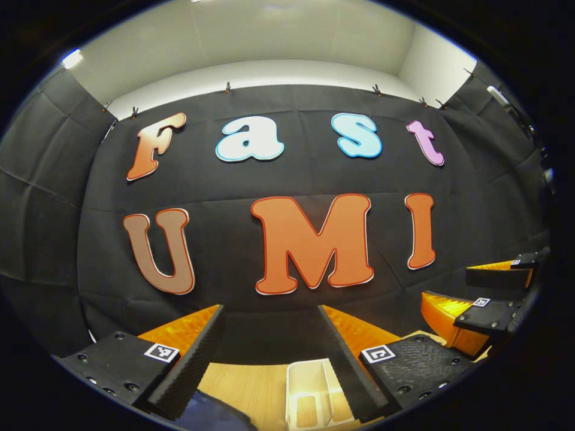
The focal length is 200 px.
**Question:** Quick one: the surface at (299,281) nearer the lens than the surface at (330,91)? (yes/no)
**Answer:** yes

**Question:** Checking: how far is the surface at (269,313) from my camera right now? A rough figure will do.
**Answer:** 51 centimetres

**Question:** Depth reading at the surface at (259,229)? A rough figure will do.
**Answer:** 54 centimetres

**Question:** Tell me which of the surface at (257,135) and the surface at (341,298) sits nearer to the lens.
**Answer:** the surface at (341,298)

